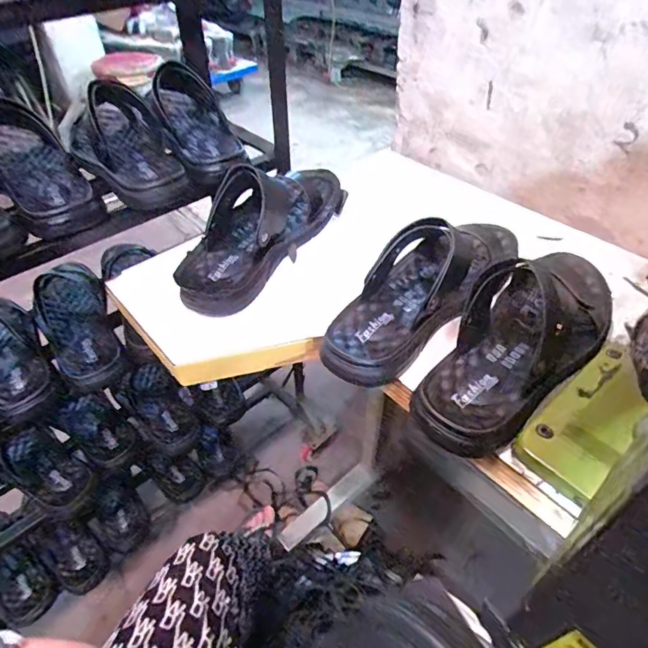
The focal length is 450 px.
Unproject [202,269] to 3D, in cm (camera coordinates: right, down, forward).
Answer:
(-15.7, -7.0, 58.1)

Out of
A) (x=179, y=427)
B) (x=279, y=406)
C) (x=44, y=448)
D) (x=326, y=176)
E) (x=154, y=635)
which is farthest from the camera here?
(x=279, y=406)

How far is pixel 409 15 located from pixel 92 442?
99.2 cm

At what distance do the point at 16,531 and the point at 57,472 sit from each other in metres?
0.129

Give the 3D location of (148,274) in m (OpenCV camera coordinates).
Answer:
(-0.254, -0.071, 0.655)

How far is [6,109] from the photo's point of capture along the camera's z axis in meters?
0.669

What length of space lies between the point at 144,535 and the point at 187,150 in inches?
33.49

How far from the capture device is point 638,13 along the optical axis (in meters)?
0.602

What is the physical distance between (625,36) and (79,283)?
0.911m

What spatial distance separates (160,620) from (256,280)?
16.19 inches

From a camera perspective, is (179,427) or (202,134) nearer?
(202,134)

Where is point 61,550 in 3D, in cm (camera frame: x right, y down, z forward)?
(-52.3, 45.2, 90.3)

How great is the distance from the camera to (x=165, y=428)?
983 millimetres

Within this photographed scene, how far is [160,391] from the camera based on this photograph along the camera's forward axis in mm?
939

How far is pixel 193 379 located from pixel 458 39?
0.740 meters

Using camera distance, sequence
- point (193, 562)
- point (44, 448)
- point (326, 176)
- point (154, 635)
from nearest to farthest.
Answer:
point (154, 635) → point (193, 562) → point (326, 176) → point (44, 448)

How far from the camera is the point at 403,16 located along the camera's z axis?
842mm

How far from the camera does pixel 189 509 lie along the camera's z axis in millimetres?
1093

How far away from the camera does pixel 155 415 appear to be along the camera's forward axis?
37.80 inches

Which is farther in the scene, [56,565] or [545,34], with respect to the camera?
[56,565]

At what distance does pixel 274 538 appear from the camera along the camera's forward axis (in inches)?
40.17

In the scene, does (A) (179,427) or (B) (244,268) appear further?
(A) (179,427)

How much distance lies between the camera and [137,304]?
66.7cm
